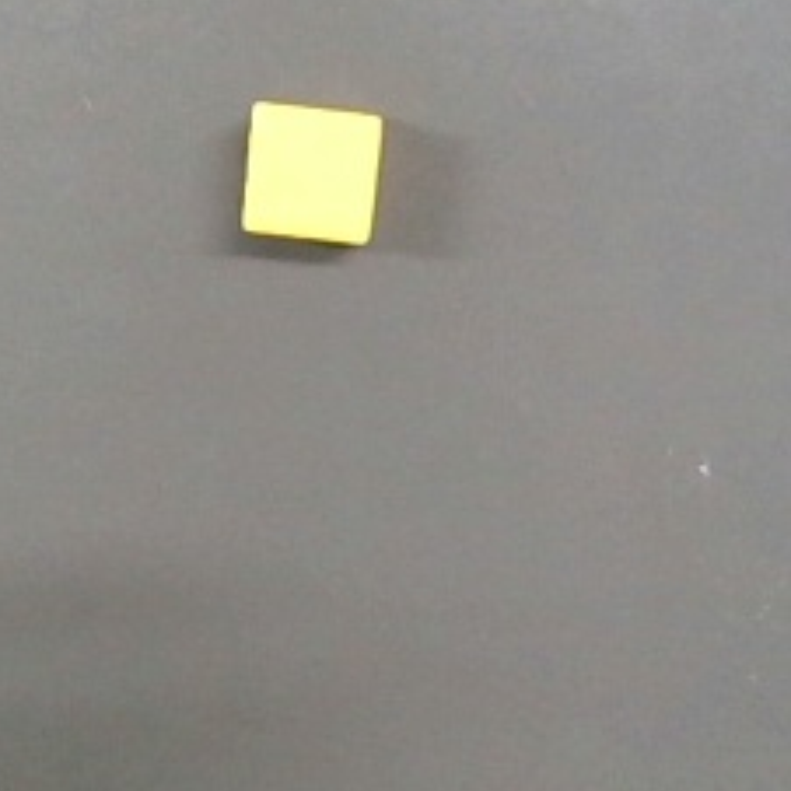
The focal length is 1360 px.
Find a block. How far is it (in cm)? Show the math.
Pixel: (316, 159)
Edge pixels: (306, 238), (318, 109)
Size in pixels = √((318 − 306)² + (238 − 109)²) = 130 px
Actual size ≈ 5.0 cm
Distance from the camera = focal length × actual size / size in pixels = 1360 × 5.0 / 130 = 52.3 cm
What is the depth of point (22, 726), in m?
0.65
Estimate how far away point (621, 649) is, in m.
0.63
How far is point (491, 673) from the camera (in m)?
0.63
